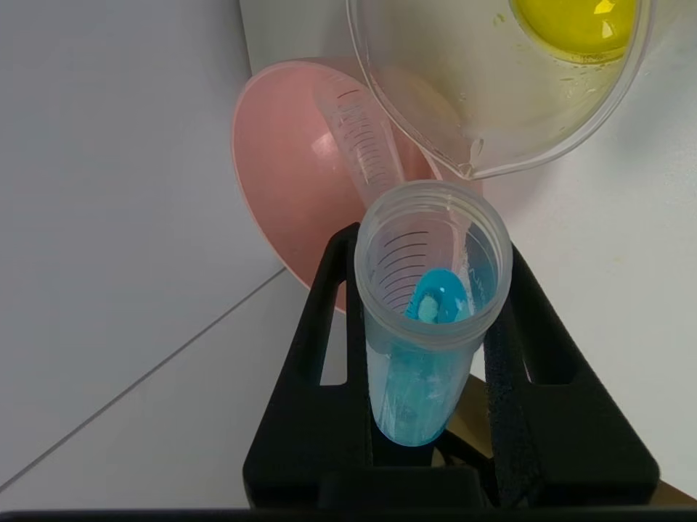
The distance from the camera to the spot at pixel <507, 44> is 20.9 centimeters.
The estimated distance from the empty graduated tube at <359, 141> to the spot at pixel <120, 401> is 26.7 centimeters.
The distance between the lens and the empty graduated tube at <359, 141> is 24.5 centimeters.
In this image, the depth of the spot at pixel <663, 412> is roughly 27.2 centimeters.
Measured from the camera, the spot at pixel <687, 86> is 17.9 centimeters away.
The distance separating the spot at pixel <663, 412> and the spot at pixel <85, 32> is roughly 38.8 centimeters.
